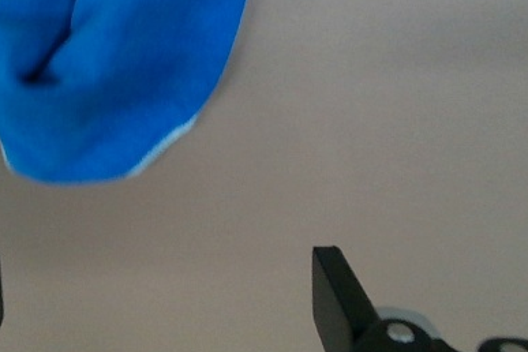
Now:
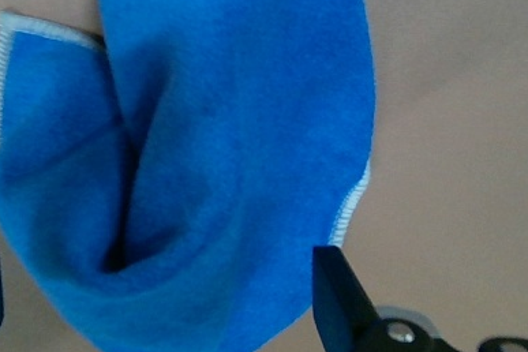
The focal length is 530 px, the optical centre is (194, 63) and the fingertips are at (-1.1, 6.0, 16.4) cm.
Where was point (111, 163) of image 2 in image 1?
[50, 36]
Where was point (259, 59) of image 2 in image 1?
[155, 28]
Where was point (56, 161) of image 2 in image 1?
[24, 19]
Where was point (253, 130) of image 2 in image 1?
[131, 61]
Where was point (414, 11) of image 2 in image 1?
[267, 53]
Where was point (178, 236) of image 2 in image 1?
[59, 85]
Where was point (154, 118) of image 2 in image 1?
[87, 24]
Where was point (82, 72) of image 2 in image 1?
out of view
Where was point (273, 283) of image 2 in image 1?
[107, 150]
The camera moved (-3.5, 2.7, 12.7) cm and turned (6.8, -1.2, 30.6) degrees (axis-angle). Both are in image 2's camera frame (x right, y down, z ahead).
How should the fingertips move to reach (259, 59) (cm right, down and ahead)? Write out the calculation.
Same point in image 1: (155, 28)
Lens distortion: small
Corrected for the turn = (155, 28) rotated by (-6.8, 1.2, -30.6) degrees = (170, 110)
Shift in x = 170 − 259 = -89 px
Pixels from centre = 170 − 194 = -24 px
Depth = (focal length × move right − pixels from centre × move ahead) ÷ shift = (530 × (-3.5) − (-24) × 12.7) ÷ (-89) = (-1855 − (-304.8)) ÷ (-89) = -1550.2 ÷ (-89) = 17.4 cm
Right of the camera = (x − centre x) × depth ÷ focal length = (259 − 194) × 17.4 ÷ 530 = 2.1 cm
Down from the camera = (y − centre y) × depth ÷ focal length = (59 − 63) × 17.4 ÷ 530 = -0.1 cm
Offset = (right, down, depth) − fingertips = (2.1, -0.1, 17.4) − (-1.1, 6.0, 16.4) = (3.2, -6.1, 1.0) cm
Between the fingers? no
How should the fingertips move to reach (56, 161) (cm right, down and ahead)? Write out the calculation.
Same point in image 1: (24, 19)
Lens distortion: small
Corrected for the turn = (24, 19) rotated by (-6.8, 1.2, -30.6) degrees = (52, 169)
Shift in y = 169 − 161 = 8 px, too small to triangulate
Estimated depth ≈ 18.5 cm
Right of the camera = (x − centre x) × depth ÷ focal length = (56 − 194) × 18.5 ÷ 530 = -4.8 cm
Down from the camera = (y − centre y) × depth ÷ focal length = (161 − 63) × 18.5 ÷ 530 = 3.4 cm
Offset = (right, down, depth) − fingertips = (-4.8, 3.4, 18.5) − (-1.1, 6.0, 16.4) = (-3.7, -2.6, 2.1) cm
Between the fingers? no
